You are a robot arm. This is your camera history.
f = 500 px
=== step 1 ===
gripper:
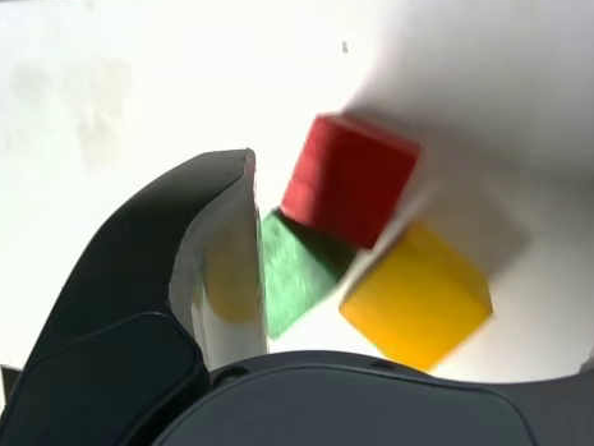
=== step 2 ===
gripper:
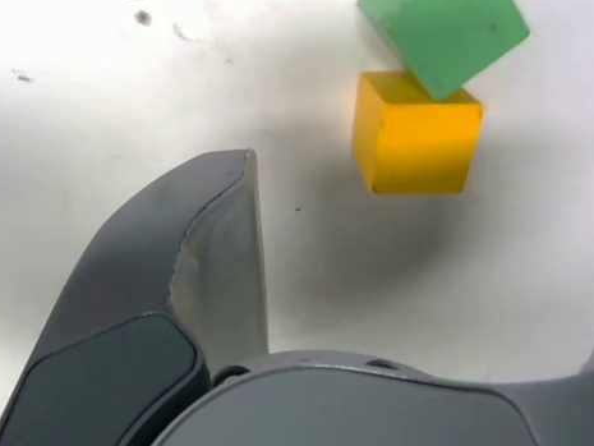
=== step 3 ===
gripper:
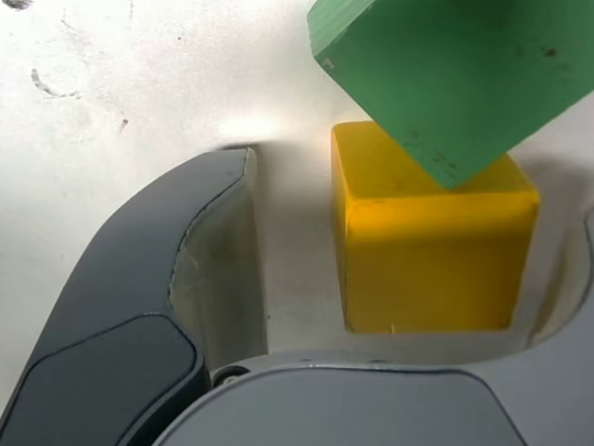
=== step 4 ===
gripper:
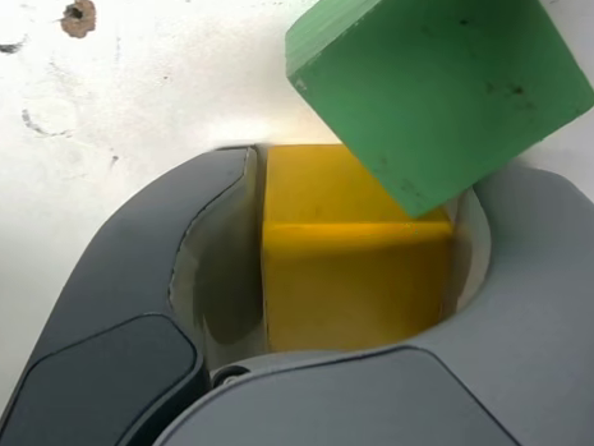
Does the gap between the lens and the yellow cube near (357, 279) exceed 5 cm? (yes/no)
yes
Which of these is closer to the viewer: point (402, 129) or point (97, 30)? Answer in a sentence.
Point (402, 129) is the nearer one.
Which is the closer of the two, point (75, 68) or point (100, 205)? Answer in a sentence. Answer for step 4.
Point (75, 68) is closest.
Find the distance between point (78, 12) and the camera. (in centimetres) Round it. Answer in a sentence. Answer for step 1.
That's 25 cm.
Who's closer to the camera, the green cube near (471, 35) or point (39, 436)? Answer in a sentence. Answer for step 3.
Pretty sure it's point (39, 436).
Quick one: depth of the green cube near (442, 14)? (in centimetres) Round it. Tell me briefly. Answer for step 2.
Somewhere near 17 cm.
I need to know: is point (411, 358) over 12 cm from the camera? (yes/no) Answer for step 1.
yes
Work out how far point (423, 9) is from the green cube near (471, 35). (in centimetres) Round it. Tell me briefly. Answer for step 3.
Best guess: 1 cm.
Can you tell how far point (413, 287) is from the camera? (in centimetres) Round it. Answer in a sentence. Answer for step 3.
The camera is 11 cm from point (413, 287).
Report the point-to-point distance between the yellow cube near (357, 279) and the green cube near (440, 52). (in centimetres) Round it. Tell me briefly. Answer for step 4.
Roughly 5 cm in a straight line.
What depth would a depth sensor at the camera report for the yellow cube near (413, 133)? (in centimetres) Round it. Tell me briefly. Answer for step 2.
20 cm, roughly.
